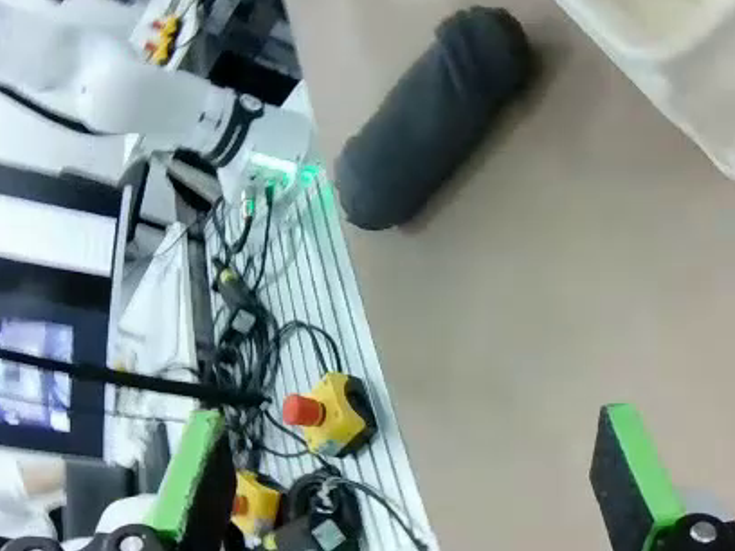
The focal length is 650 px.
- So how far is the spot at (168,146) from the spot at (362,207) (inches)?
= 22.1
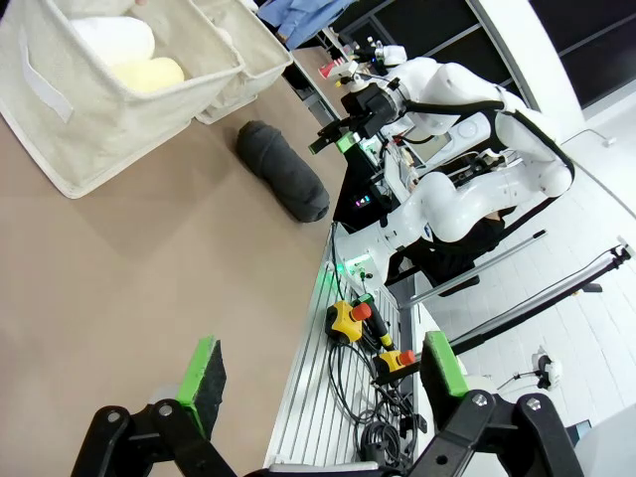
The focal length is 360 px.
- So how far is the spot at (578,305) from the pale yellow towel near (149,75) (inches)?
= 102.7
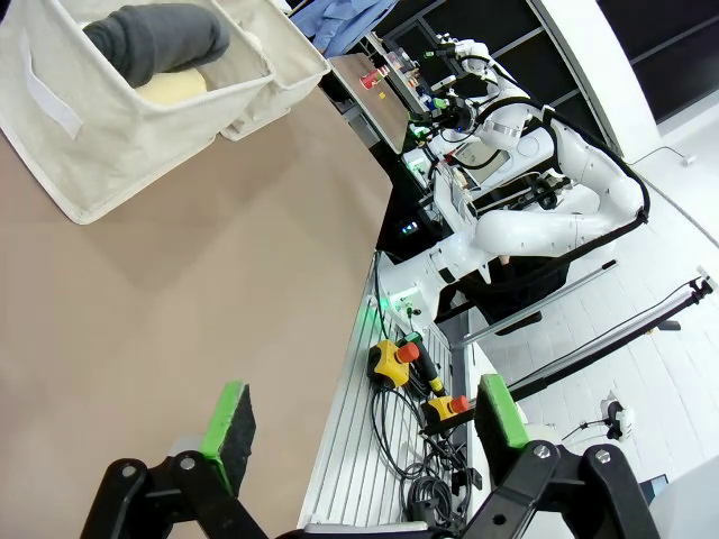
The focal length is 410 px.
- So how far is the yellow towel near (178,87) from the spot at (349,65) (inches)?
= 78.8
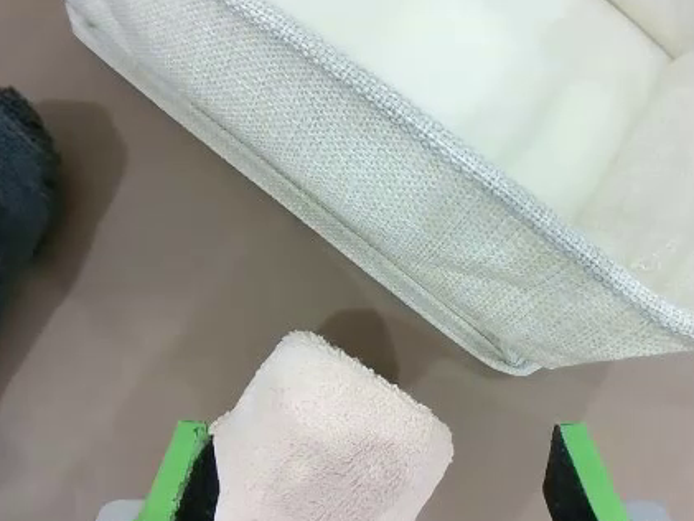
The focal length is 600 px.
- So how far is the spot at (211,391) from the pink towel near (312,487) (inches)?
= 3.4
